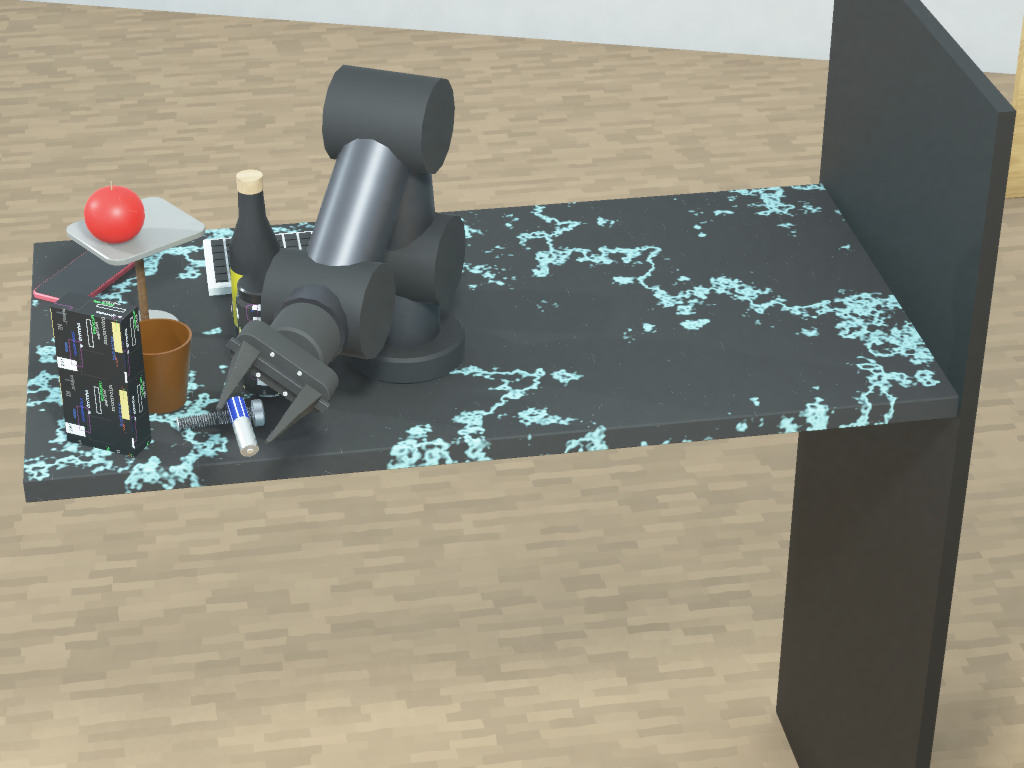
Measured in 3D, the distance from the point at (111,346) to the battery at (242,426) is 0.9 ft.
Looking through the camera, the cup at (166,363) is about 8.1 ft away.
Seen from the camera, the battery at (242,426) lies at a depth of 7.1 ft.
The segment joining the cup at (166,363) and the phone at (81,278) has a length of 1.2 ft.
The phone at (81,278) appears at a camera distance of 9.0 ft.
